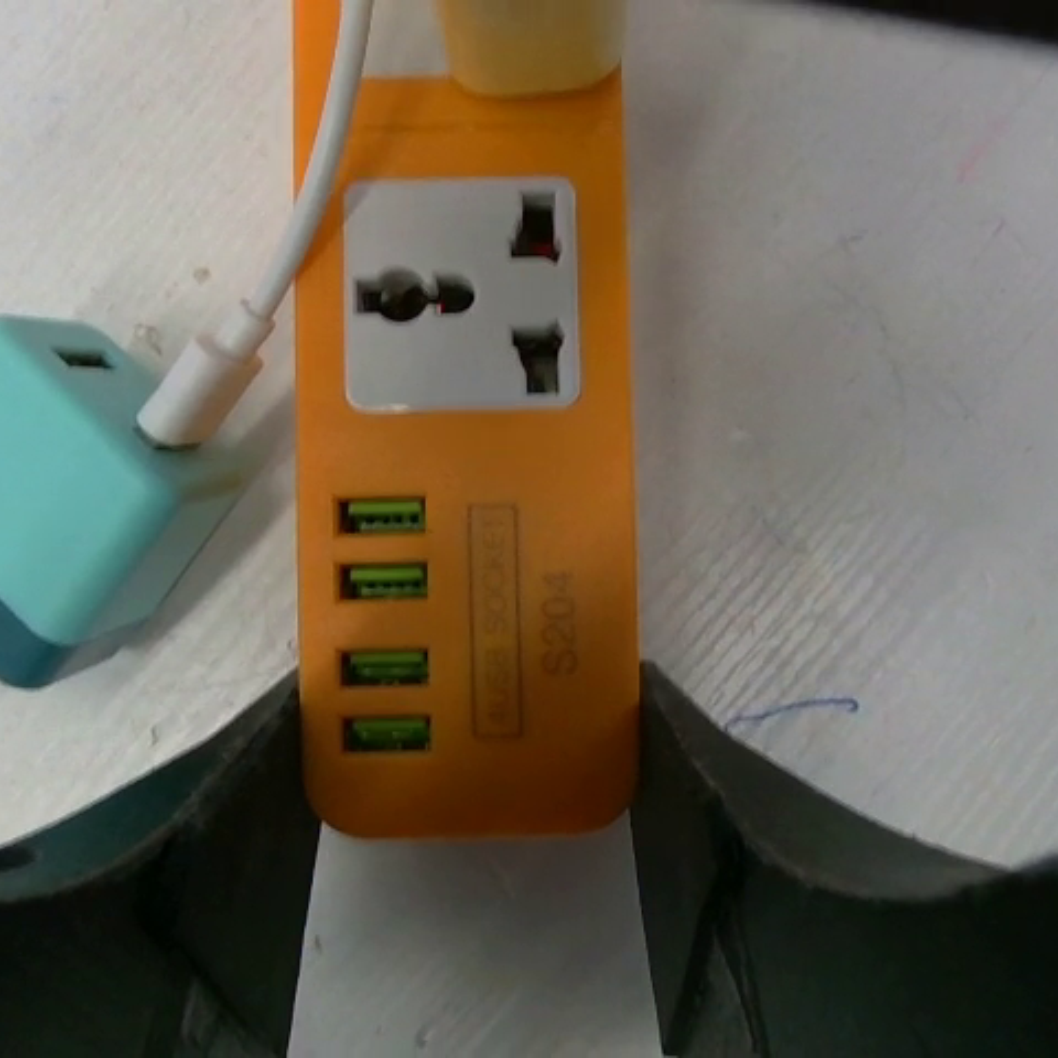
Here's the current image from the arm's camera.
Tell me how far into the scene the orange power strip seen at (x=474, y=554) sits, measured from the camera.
12.0cm
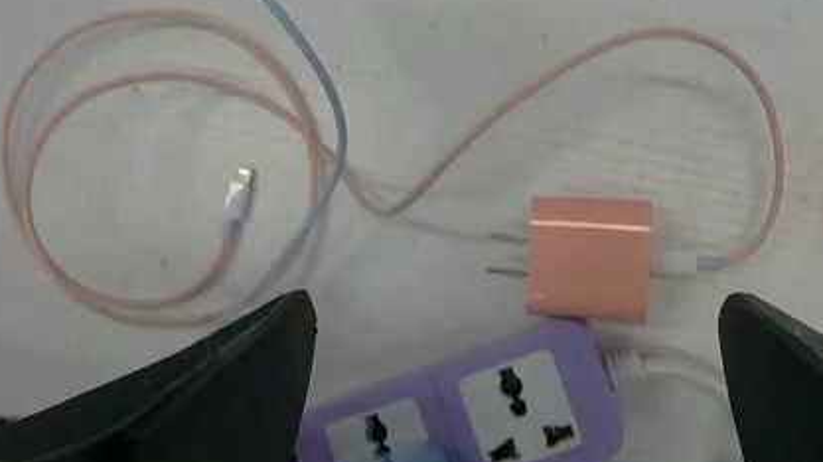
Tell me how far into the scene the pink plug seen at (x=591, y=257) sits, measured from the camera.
26.1cm
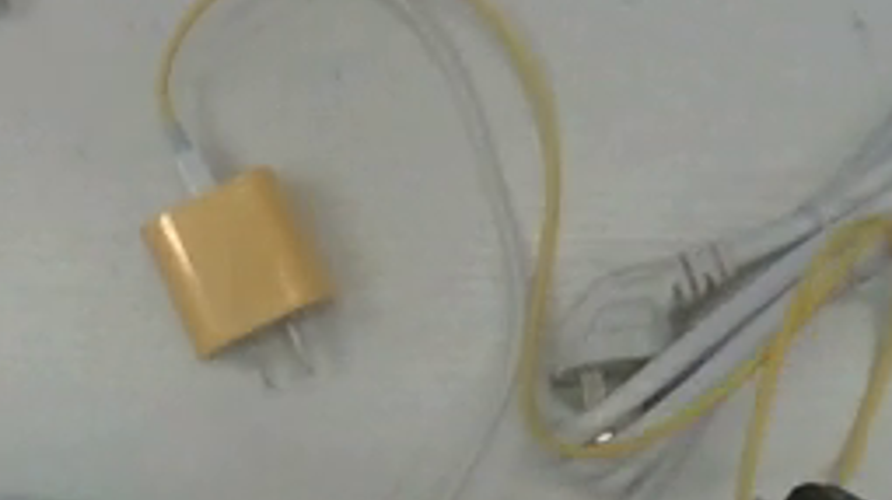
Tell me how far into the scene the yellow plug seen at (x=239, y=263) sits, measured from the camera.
38.5cm
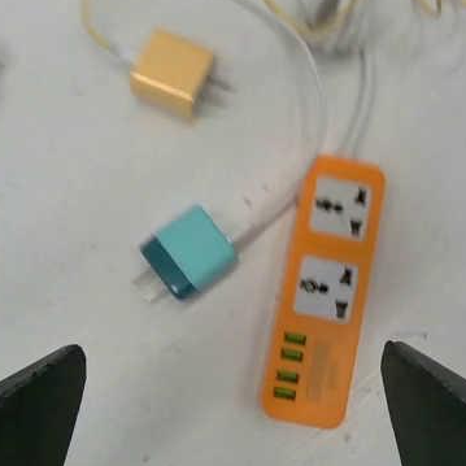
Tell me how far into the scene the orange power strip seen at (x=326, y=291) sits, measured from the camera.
28.5cm
